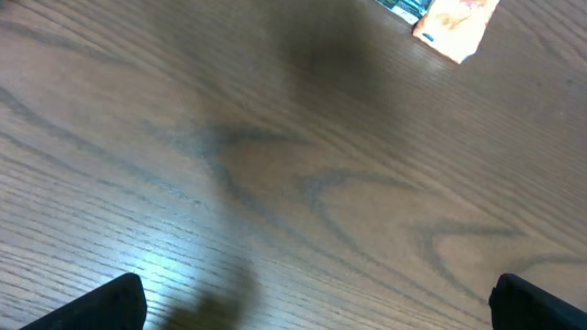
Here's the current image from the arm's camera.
* **the point at column 415, row 52-the point at column 83, row 57 closer to camera:** The point at column 83, row 57
* **measured depth of the point at column 26, row 258:** 245 millimetres
* **true distance the point at column 299, row 131 to the point at column 83, row 57:** 163 millimetres
* **distance between the point at column 26, row 258 and the point at column 32, row 310:** 34 millimetres
* **the point at column 415, row 52 → the point at column 379, row 62 length:** 38 millimetres
